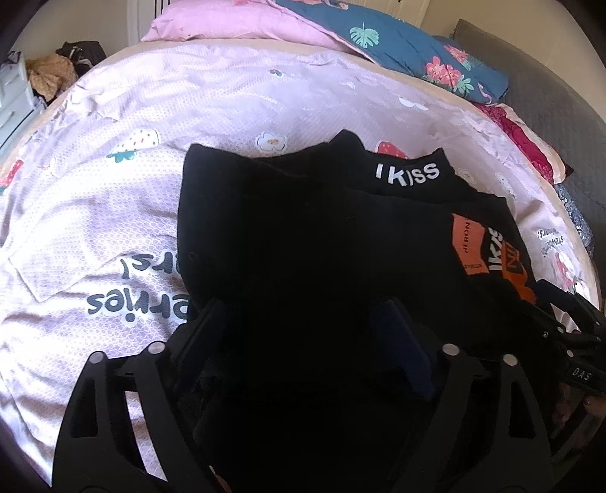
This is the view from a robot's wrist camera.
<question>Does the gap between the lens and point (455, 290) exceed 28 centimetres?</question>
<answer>no</answer>
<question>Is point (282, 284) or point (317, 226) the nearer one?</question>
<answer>point (282, 284)</answer>
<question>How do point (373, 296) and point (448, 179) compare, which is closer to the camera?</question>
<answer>point (373, 296)</answer>
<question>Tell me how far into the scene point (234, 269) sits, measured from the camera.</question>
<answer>about 13.0 centimetres</answer>
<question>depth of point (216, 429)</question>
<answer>about 8.1 centimetres</answer>
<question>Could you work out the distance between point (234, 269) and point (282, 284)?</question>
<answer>about 2.9 centimetres</answer>
